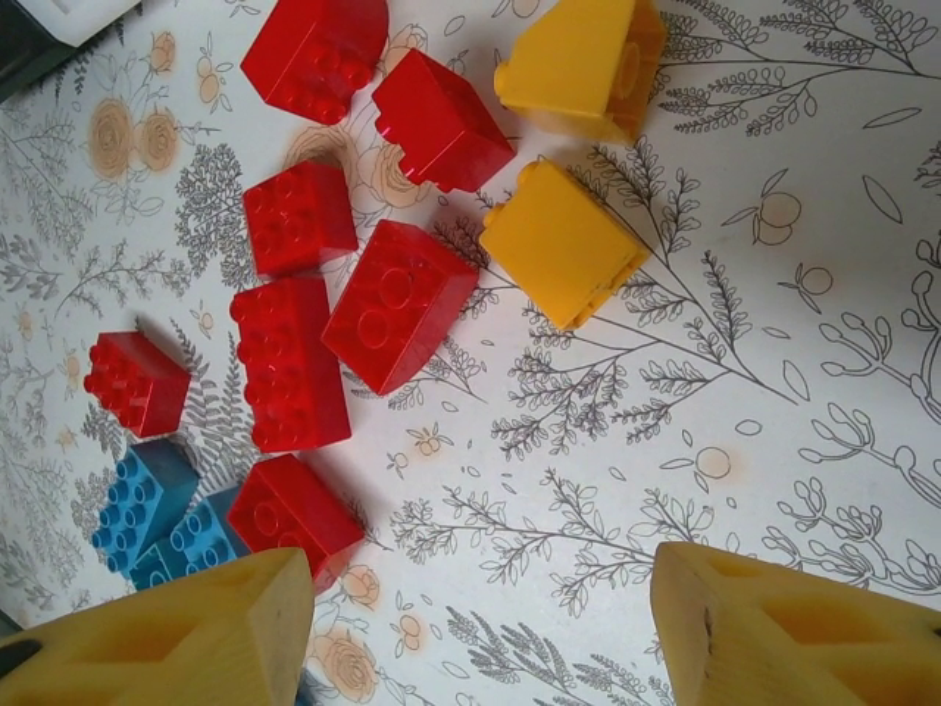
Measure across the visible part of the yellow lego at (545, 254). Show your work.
Actual size ≈ 3.1 cm
Opposite edges: (517, 283), (596, 202)
Size in the image = √((596 − 517)² + (283 − 202)²) = 113 px
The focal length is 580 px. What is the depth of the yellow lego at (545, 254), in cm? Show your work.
Distance from the camera = focal length × actual size / size in the image = 580 × 3.1 / 113 = 15.9 cm
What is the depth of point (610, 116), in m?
0.140
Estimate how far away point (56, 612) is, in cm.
35.8
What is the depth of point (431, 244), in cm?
18.4
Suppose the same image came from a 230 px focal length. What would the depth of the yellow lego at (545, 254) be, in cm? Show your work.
Distance from the camera = focal length × actual size / size in the image = 230 × 3.1 / 113 = 6.3 cm
